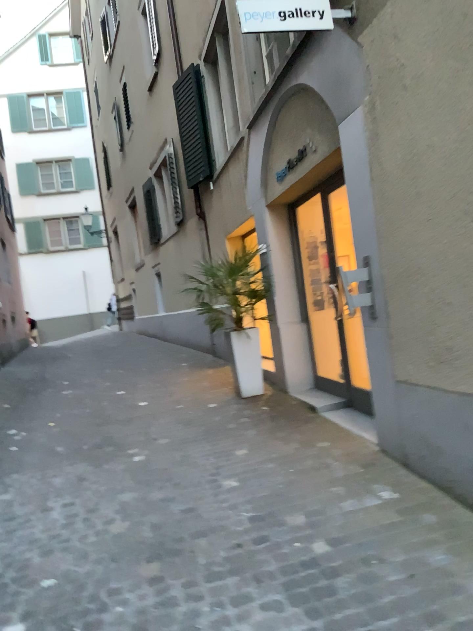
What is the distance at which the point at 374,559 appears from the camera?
7.45 feet

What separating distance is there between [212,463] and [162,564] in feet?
4.07

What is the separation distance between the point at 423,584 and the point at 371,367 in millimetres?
1532

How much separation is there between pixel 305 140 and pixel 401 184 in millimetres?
1545

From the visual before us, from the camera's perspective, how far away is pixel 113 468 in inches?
148

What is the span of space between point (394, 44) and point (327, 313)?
2.47 meters

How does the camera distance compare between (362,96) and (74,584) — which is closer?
(74,584)

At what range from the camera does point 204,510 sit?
291 centimetres

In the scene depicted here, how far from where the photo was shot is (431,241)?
2.58 m

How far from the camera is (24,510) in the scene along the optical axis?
3209 millimetres

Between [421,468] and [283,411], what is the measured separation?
194 cm

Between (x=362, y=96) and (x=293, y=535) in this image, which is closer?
(x=293, y=535)

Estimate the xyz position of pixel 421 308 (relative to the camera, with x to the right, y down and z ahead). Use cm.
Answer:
(97, 0, 275)

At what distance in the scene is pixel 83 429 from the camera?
4934 millimetres

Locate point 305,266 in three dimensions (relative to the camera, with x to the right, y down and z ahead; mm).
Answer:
(653, -395, 4891)

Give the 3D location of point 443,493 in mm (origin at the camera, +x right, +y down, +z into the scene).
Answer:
(1085, 961, 2738)

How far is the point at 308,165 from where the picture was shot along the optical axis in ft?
13.2

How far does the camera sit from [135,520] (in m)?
2.88

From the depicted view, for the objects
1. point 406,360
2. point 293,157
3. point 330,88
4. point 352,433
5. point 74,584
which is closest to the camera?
point 74,584

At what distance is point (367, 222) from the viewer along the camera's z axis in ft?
10.7

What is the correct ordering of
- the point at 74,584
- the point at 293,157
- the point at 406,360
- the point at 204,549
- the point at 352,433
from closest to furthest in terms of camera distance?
the point at 74,584 < the point at 204,549 < the point at 406,360 < the point at 352,433 < the point at 293,157

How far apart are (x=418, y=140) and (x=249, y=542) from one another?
83.6 inches
